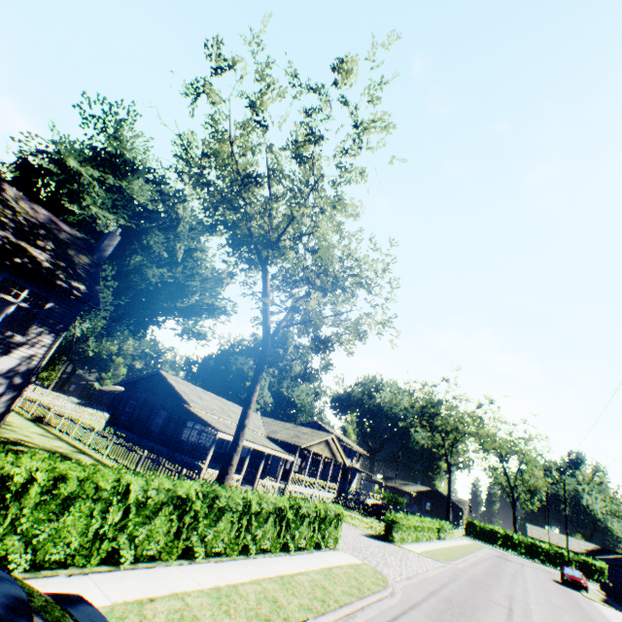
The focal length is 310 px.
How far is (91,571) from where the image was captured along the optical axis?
629 cm

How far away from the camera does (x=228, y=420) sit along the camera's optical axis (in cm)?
2722

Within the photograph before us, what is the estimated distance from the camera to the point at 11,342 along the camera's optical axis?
1284 cm

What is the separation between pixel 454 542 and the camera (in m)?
36.9

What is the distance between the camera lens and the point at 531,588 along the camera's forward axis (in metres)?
22.9

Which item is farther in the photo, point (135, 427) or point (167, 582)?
point (135, 427)

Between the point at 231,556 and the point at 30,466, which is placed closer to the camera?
the point at 30,466

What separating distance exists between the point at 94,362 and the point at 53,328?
79552 millimetres

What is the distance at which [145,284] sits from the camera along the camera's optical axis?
4703cm

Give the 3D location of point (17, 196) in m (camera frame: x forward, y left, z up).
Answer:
(16.39, 15.49, 6.02)

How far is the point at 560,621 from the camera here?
51.3 feet

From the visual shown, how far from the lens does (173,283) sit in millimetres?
53969

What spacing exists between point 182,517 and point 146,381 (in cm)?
2470

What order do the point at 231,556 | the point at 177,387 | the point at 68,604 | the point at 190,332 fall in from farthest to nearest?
the point at 190,332 > the point at 177,387 > the point at 231,556 > the point at 68,604

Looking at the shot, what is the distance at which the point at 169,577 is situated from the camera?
7.07 m

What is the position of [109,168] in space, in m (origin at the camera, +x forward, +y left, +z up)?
(36.66, 23.77, 16.78)

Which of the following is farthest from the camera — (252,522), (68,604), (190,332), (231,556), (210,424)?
(190,332)

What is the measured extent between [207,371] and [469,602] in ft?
194

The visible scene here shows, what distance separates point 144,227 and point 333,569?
148 feet

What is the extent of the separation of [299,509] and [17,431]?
57.1 feet

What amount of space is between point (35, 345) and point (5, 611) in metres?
14.7

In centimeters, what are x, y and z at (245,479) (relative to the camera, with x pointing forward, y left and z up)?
(3066, 647, -1662)
